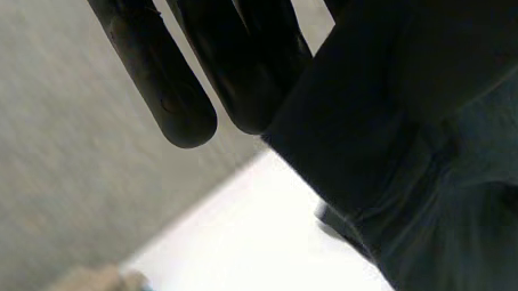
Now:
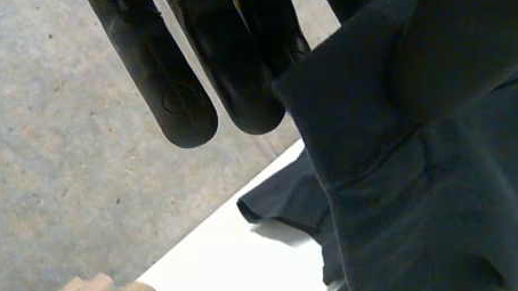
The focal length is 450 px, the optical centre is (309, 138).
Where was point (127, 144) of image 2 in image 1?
[117, 157]
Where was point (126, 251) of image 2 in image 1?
[113, 244]
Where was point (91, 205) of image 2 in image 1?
[86, 207]
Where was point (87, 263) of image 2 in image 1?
[81, 253]
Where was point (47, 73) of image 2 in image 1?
[53, 98]
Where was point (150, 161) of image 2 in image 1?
[135, 171]
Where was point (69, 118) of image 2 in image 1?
[70, 135]
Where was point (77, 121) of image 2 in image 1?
[76, 138]
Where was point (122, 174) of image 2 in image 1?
[113, 181]
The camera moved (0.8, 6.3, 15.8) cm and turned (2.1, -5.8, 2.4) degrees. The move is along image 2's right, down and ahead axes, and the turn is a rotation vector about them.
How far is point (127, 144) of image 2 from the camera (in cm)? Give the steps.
In image 1: (117, 157)
Lens distortion: small
Without the rotation = (117, 157) rotated by (-2.1, 5.8, -2.4) degrees = (170, 179)
Disparity in x = 170 - 127 = 43 px
Pixels from centre = 170 - 309 = -139 px
Depth = (focal length * move right - pixels from centre * move ahead) / disparity = (450 * 0.8 - (-139) * 15.8) / 43 = (360 - (-2196.2)) / 43 = 2556.2 / 43 = 59.4 cm
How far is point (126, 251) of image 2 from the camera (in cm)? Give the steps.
In image 1: (113, 244)
Lens distortion: small
Without the rotation = (113, 244) rotated by (-2.1, 5.8, -2.4) degrees = (168, 264)
Disparity in x = 168 - 126 = 42 px
Pixels from centre = 168 - 309 = -141 px
Depth = (focal length * move right - pixels from centre * move ahead) / disparity = (450 * 0.8 - (-141) * 15.8) / 42 = (360 - (-2227.8)) / 42 = 2587.8 / 42 = 61.6 cm
